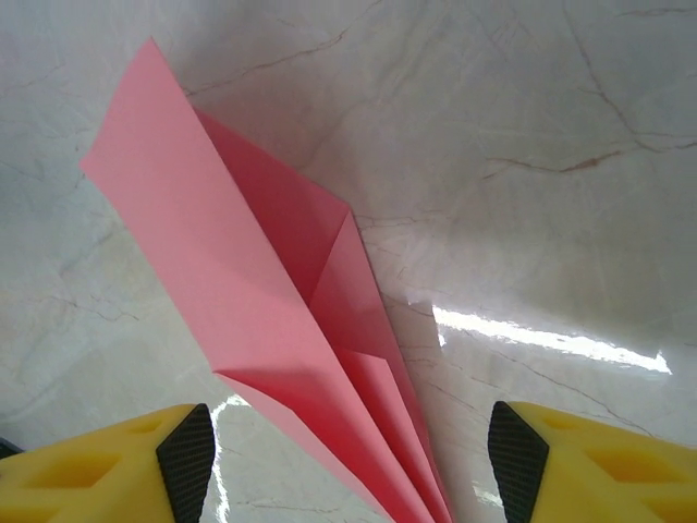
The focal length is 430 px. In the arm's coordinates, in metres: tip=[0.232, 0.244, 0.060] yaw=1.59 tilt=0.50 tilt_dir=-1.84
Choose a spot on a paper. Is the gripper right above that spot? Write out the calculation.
Paper: pixel (281, 337)
Going straight down, the gripper lands at: (423, 328)
Gap right in the picture ≈ -0.039 m
Gap up in the picture ≈ -0.001 m
Picture right, in the arm's axes = (cos(yaw), sin(yaw)) = (cos(1.59), sin(1.59)) = (-0.019, 1.000)
Picture up, in the arm's axes = (-sin(yaw), cos(yaw)) = (-1.000, -0.019)
Move = gap right × picture right + gap up × picture up = -0.039 × (-0.019, 1.000) + (-0.001) × (-1.000, -0.019) = (0.002, -0.039) m
New position = tip + move = (0.232, 0.244) + (0.002, -0.039) = (0.234, 0.205) m
Distance to move = √(0.002² + (-0.039)²) = 0.039 m
Lined up (within 0.02 m)? 0.039 ≥ 0.02, so no
